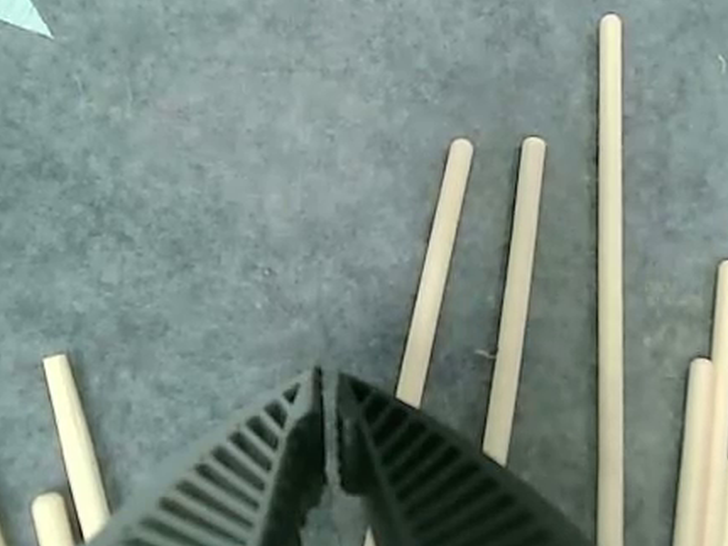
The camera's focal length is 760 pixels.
How far away from the viewer does the table seen at (188, 115) sit?

17.3 centimeters

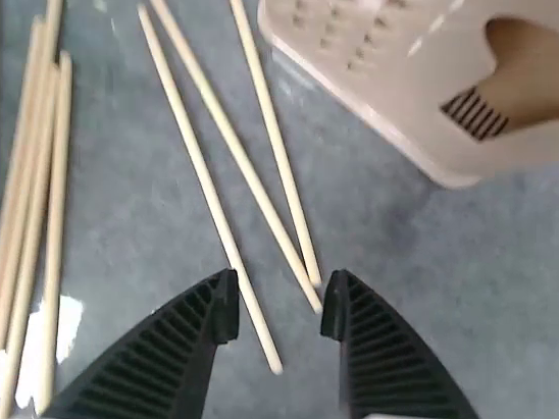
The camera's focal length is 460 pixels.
How far away from the viewer does the beige perforated plastic basket seen at (398, 57) sit?

16.6 centimeters

